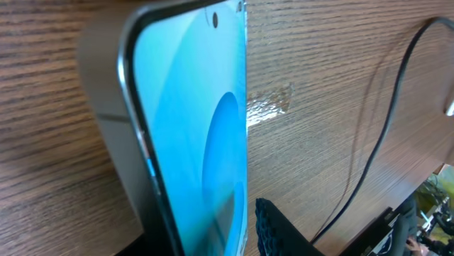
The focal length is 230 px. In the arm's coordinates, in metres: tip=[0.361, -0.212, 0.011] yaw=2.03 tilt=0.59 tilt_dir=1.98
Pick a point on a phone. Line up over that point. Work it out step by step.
Phone: at (161, 52)
Spot straight below the gripper: (223, 208)
Offset right in the picture: about -0.020 m
Offset up in the picture: about 0.064 m
Picture right, in the arm's axes = (cos(yaw), sin(yaw)) = (cos(2.03), sin(2.03)) = (-0.443, 0.896)
Picture up, in the arm's axes = (-sin(yaw), cos(yaw)) = (-0.896, -0.443)
Move = offset right * picture right + offset up * picture up = -0.020 * (-0.443, 0.896) + 0.064 * (-0.896, -0.443) = (-0.048, -0.046) m
Goal = tip + move = (0.361, -0.212) + (-0.048, -0.046) = (0.313, -0.258) m
Distance to move = sqrt((-0.048)^2 + (-0.046)^2) = 0.066 m
Lined up to begin with (within 0.02 m)? 0.066 >= 0.02, so no
